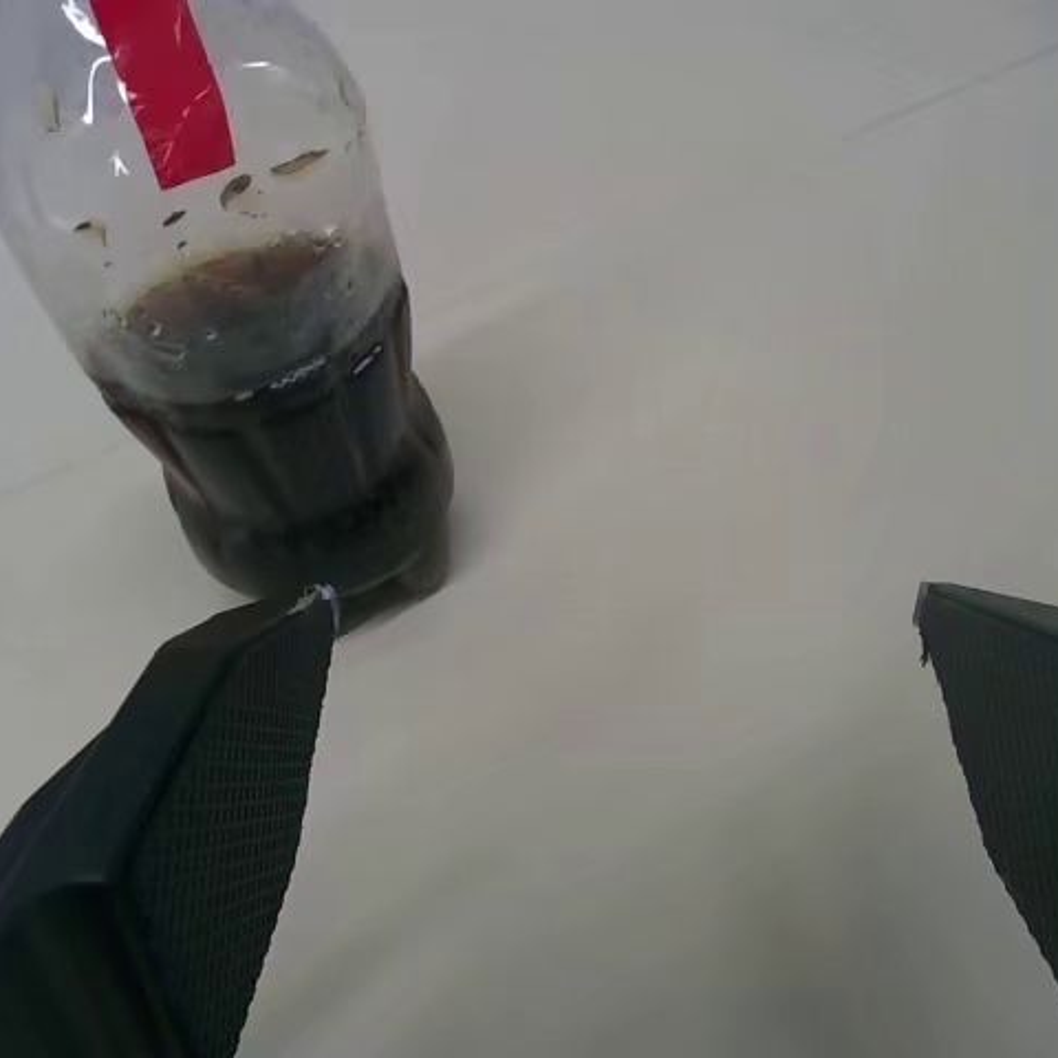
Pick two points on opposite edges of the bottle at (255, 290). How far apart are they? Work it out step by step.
Real span ≈ 5.9 cm
Endpoints: (65, 337), (397, 256)
Apparent span = √((397 − 65)² + (337 − 256)²) = 342 px
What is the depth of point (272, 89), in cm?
13.2
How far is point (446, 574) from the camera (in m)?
0.201
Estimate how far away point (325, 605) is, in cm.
9.8
